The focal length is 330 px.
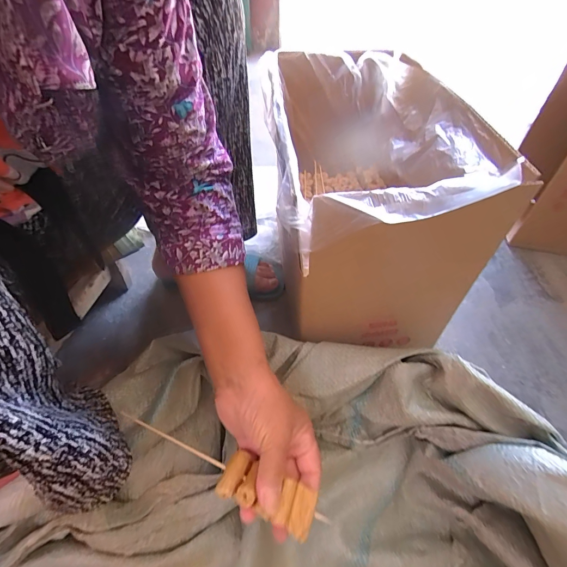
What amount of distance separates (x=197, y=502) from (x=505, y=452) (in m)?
0.306

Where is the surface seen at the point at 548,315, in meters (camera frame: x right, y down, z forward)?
(0.482, 0.058, 0.599)

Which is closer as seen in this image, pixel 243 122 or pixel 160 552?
pixel 160 552

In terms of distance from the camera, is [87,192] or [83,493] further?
[87,192]

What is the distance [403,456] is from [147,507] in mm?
292

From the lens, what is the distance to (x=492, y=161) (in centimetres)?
31.4

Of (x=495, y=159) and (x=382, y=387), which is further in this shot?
(x=382, y=387)

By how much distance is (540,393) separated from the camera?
498mm

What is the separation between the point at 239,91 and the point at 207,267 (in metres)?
0.254

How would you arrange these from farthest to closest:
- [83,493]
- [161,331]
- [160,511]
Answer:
[161,331] > [160,511] > [83,493]

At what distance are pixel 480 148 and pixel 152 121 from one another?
1.023 ft

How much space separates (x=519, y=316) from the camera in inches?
23.17

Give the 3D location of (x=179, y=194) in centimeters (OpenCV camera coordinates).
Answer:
(-9.9, -8.5, 31.2)

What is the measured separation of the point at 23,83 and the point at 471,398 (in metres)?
0.418

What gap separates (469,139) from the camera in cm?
35.2

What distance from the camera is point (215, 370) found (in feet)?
1.019

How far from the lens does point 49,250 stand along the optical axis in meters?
0.358

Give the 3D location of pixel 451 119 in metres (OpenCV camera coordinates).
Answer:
(0.198, -0.195, 0.389)

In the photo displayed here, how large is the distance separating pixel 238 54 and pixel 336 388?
0.394 metres

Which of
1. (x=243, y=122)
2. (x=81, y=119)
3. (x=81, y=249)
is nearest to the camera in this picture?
(x=81, y=119)

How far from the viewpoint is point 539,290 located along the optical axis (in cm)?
63.9

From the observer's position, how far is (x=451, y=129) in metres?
0.380

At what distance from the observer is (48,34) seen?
0.485 ft
